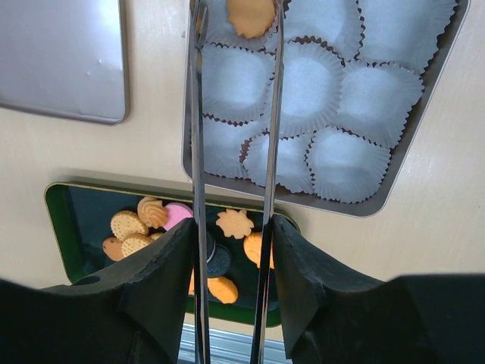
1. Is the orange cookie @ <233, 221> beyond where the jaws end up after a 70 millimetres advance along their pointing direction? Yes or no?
Yes
